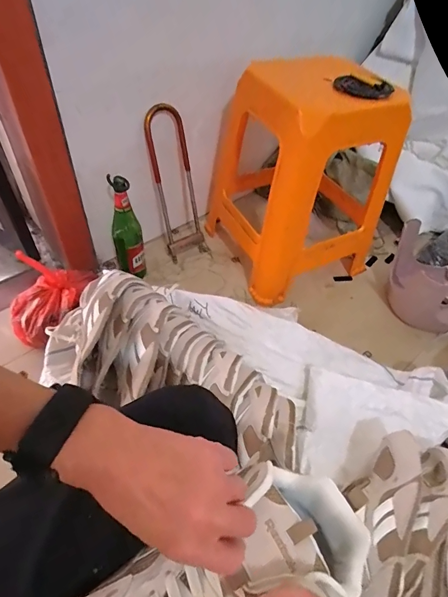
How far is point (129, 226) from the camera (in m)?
0.849
